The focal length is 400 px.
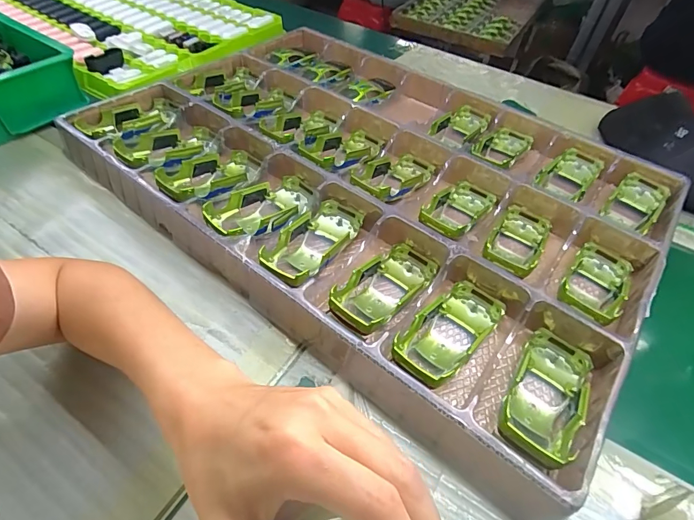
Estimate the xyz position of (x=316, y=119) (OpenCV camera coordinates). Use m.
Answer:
(-0.046, -0.211, 0.602)

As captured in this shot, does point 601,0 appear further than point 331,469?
Yes

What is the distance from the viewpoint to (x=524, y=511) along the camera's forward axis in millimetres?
286

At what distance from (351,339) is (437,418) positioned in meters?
0.088

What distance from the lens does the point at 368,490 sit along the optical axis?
0.139 m

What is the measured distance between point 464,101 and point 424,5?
1306 millimetres

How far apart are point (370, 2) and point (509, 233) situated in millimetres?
1777

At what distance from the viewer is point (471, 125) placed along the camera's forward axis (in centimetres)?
61.7

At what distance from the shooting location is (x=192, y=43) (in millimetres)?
718

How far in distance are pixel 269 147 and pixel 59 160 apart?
270 millimetres

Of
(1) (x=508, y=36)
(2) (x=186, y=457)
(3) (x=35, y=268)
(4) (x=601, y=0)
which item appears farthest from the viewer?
(4) (x=601, y=0)

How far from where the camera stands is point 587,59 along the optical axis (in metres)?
1.872

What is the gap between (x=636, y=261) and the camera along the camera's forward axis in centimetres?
44.6

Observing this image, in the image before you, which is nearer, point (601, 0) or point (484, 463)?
point (484, 463)

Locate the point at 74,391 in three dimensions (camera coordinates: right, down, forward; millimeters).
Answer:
(-220, 106, 323)

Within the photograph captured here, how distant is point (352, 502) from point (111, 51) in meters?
0.779

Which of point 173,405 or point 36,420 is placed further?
point 36,420

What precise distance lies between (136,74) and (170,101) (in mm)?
133

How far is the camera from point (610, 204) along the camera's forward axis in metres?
0.508

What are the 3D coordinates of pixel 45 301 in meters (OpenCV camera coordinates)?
(-0.212, 0.029, 0.281)

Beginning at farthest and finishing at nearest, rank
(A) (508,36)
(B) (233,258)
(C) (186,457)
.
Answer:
(A) (508,36) → (B) (233,258) → (C) (186,457)

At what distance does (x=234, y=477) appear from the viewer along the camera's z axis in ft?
0.518

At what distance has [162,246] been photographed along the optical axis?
1.405ft
